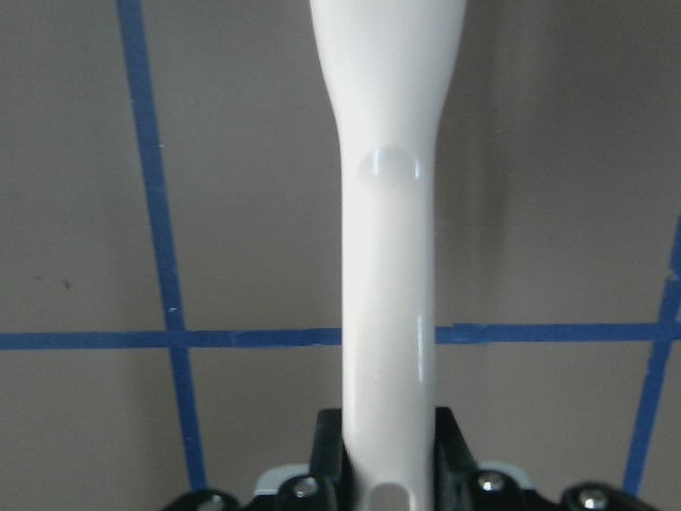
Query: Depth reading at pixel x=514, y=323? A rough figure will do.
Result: 25 cm.
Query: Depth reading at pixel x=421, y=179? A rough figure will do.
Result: 14 cm.
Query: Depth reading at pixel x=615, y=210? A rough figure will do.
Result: 23 cm.
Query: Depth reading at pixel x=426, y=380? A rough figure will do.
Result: 14 cm.
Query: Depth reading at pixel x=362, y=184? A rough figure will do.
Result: 14 cm.
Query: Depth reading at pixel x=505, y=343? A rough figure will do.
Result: 26 cm.
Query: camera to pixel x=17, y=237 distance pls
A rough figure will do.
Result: 25 cm.
